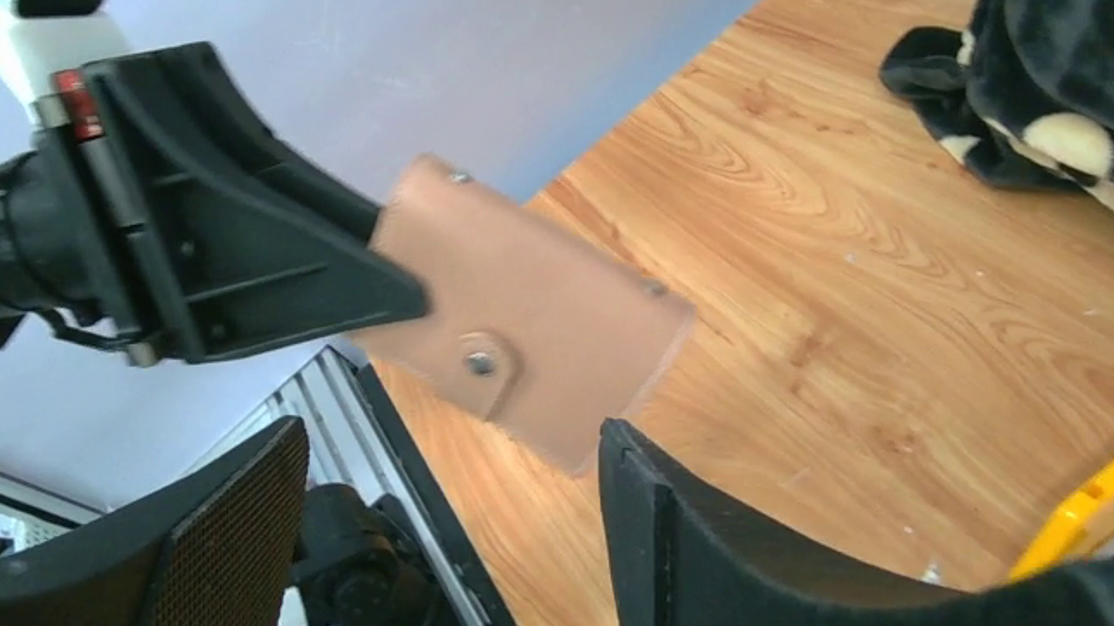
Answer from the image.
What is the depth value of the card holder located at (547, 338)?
Approx. 24.5 cm
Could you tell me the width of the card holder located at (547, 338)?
Approx. 7.1 cm
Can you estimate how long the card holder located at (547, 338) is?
Approx. 10.3 cm
